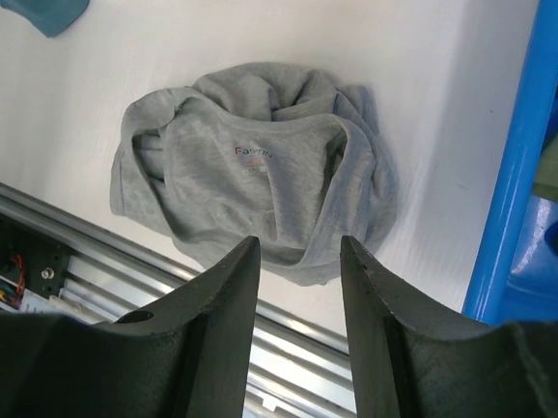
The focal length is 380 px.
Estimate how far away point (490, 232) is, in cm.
21.2
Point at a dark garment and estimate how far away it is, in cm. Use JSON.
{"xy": [50, 0], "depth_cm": 39.9}
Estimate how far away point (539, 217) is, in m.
0.310
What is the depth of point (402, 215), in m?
0.345
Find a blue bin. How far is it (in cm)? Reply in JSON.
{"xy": [519, 282], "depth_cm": 31.9}
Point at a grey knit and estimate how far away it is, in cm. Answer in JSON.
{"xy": [265, 152], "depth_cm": 30.4}
